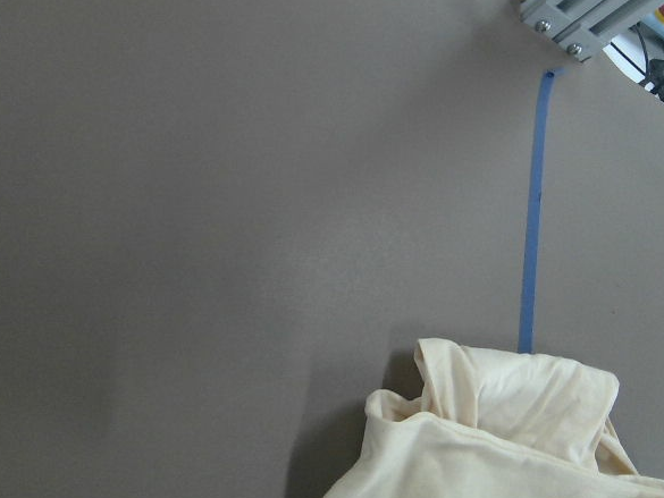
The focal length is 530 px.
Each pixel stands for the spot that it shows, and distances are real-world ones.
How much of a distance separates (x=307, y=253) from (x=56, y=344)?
4.35 inches

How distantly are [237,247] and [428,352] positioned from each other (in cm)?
10.0

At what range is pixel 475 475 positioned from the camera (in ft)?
0.764

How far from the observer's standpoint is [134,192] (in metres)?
0.219

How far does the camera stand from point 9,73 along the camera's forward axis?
0.209 m

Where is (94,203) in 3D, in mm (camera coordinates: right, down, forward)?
(-95, -18, 211)

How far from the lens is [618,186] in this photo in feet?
1.249

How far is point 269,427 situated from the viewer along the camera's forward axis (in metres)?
0.217

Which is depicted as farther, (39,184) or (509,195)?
(509,195)

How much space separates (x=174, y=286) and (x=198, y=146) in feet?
0.215

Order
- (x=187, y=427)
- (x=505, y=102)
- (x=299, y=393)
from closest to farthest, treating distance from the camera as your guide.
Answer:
1. (x=187, y=427)
2. (x=299, y=393)
3. (x=505, y=102)

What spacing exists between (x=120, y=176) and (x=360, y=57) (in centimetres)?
15.4

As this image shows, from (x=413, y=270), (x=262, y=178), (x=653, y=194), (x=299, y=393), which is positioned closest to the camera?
(x=299, y=393)

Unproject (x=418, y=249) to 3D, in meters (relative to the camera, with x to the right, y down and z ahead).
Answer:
(0.046, 0.000, 0.280)

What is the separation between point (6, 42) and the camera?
0.696ft

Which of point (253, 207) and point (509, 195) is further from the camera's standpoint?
point (509, 195)

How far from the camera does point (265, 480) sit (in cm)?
21.1

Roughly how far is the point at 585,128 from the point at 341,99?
0.204 m

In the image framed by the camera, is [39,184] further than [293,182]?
No

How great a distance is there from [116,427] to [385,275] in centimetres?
13.9

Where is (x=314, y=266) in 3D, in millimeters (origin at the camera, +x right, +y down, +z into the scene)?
(-8, 8, 249)

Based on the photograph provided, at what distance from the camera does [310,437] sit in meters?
0.225

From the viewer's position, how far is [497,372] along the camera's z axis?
253mm
